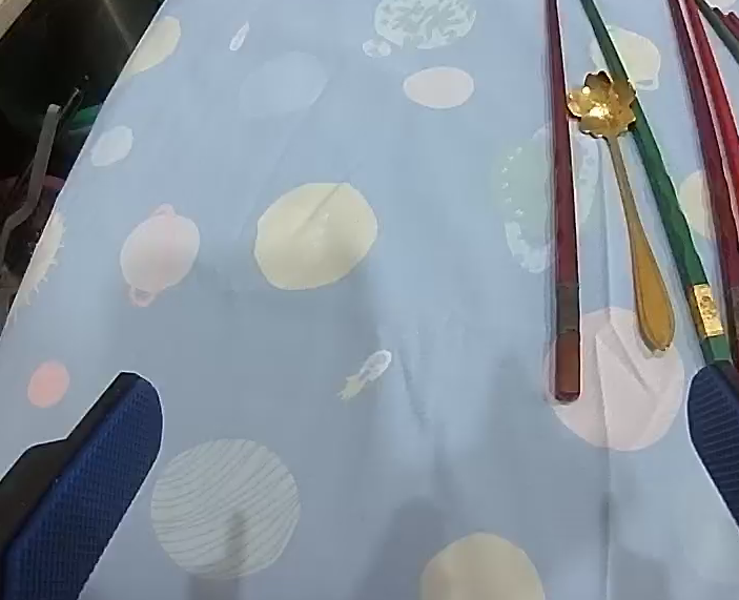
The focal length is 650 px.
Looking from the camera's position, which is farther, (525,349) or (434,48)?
(434,48)

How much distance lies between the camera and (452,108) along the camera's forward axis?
0.850ft

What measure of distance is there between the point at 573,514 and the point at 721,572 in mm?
49

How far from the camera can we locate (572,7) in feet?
0.928

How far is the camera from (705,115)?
234mm

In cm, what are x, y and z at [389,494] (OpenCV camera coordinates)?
(0.5, 5.8, 18.7)

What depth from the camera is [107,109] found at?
0.300 m

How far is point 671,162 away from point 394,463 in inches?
6.09

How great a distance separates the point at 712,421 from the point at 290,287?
0.512 ft

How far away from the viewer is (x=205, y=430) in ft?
0.676

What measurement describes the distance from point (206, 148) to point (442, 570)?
194 mm

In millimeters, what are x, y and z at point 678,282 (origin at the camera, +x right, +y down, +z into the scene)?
(106, -3, 205)

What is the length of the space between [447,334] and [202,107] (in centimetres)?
16.1

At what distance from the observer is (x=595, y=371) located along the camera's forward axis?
0.196 meters

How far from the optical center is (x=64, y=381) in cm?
22.4

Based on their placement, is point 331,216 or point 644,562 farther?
point 331,216

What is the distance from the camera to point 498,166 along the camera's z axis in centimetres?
24.1

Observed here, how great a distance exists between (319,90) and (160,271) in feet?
0.351

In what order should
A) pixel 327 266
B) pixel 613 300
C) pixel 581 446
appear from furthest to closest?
pixel 327 266 > pixel 613 300 > pixel 581 446

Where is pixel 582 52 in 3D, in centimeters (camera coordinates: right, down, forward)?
(9.7, -11.0, 26.6)

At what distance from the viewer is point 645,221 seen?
0.219 meters

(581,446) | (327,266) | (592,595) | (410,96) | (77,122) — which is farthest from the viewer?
(77,122)

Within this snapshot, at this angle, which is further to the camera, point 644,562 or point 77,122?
point 77,122
